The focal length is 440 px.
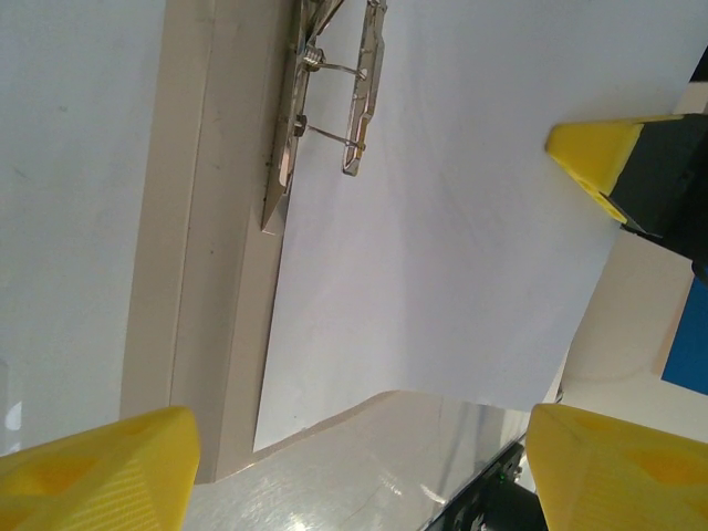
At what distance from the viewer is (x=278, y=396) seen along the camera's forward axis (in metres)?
0.200

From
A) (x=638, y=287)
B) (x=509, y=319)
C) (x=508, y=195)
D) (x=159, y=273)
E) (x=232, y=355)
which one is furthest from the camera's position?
(x=638, y=287)

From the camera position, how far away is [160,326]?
0.481 ft

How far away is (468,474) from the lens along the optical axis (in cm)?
45.2

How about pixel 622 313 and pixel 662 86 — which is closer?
pixel 662 86

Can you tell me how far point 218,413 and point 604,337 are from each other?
0.713 metres

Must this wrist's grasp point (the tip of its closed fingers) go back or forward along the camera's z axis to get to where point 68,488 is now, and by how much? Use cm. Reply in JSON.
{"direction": "back", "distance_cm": 3.1}

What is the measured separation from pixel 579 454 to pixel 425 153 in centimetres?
18.5

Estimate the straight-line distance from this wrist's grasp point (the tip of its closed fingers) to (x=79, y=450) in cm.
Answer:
5.2

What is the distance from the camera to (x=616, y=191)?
0.693 ft

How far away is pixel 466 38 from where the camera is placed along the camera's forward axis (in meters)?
0.220

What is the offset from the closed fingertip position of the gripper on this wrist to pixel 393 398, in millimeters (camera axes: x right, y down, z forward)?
(24, 54, 194)

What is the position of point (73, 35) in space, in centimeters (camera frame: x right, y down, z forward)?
(-7.1, -5.8, 10.9)

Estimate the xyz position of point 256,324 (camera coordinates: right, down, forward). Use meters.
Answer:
(-0.040, 0.025, 0.178)

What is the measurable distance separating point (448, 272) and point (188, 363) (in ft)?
0.517

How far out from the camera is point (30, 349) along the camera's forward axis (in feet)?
0.390

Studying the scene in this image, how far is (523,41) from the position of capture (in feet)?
0.718

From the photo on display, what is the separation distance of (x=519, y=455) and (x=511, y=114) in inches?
19.52

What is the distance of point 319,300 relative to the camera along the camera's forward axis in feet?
0.671

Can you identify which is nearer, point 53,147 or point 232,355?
point 53,147

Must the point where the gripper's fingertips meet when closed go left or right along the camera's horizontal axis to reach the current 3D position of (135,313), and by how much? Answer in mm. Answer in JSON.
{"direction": "left", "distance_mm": 72}

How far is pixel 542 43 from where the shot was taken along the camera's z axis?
21.8 centimetres

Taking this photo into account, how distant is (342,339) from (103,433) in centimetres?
15.3

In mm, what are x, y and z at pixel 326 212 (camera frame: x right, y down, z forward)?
(-12, -23, 193)

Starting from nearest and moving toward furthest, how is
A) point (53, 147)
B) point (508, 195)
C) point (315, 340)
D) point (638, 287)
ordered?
point (53, 147) → point (315, 340) → point (508, 195) → point (638, 287)

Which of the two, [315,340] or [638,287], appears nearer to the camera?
[315,340]

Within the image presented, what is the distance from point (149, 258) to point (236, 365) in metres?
0.060
